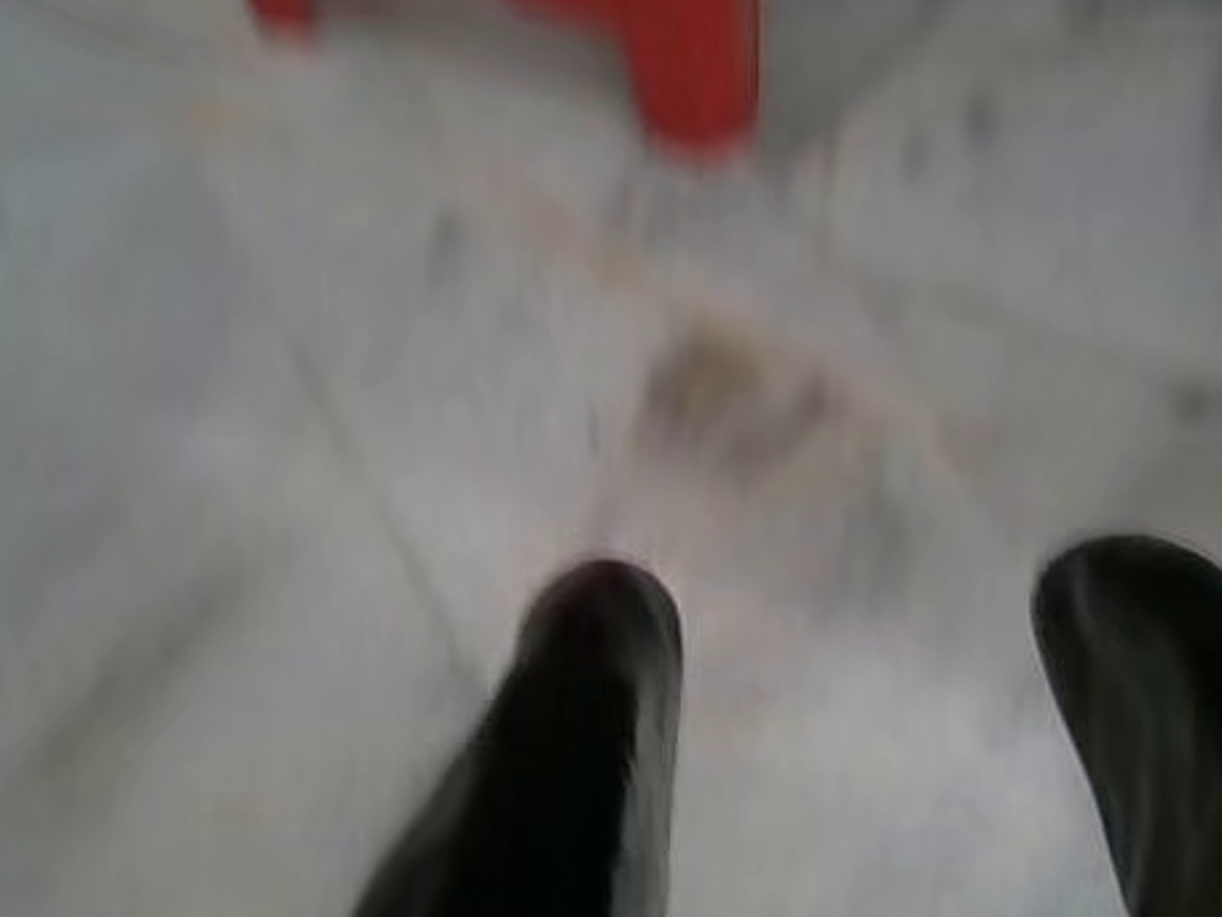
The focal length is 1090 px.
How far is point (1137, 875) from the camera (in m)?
0.08
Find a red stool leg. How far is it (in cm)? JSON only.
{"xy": [687, 6], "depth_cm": 54.9}
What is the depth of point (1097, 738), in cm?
9.3
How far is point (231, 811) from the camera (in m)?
0.64
